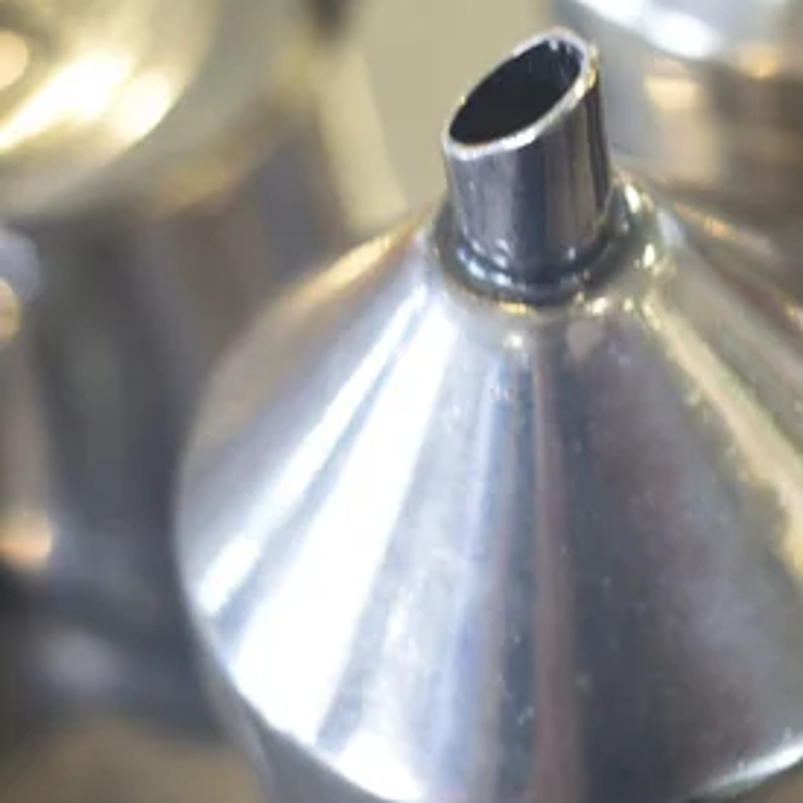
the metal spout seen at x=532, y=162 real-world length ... 2.3 cm
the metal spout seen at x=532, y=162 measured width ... 1.5 cm
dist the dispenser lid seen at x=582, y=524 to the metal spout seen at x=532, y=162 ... 3.5 cm
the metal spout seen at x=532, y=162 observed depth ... 29.9 cm
